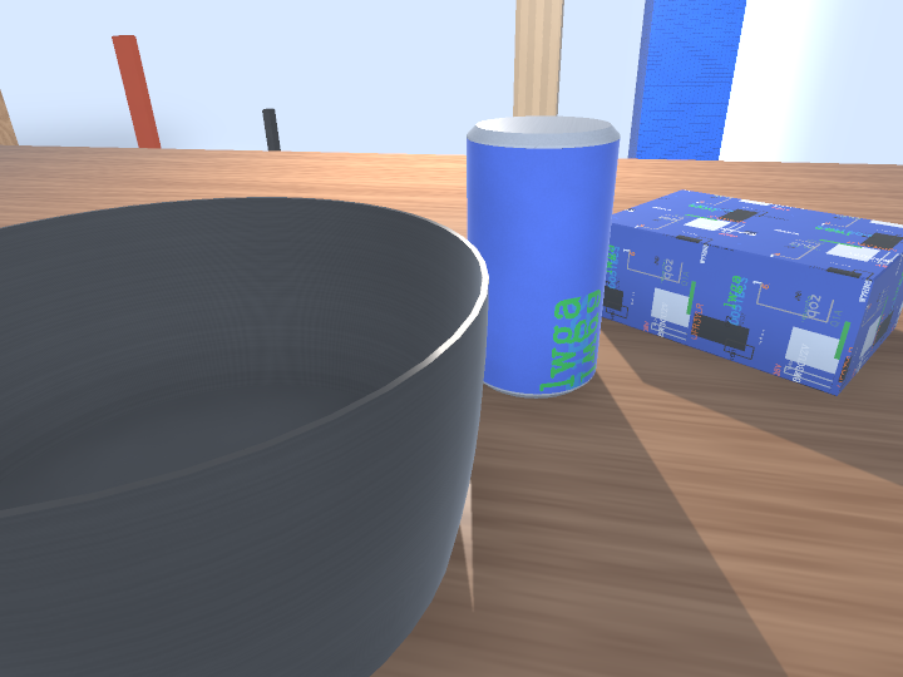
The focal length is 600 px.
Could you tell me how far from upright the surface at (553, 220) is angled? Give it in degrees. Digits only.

0

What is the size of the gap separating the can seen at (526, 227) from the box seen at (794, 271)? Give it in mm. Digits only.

47

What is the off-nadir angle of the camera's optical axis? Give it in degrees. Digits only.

63

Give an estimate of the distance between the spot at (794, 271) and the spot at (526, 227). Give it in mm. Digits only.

134

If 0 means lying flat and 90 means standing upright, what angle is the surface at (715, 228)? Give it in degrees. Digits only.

0

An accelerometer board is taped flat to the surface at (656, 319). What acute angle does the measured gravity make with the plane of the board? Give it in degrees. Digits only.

0

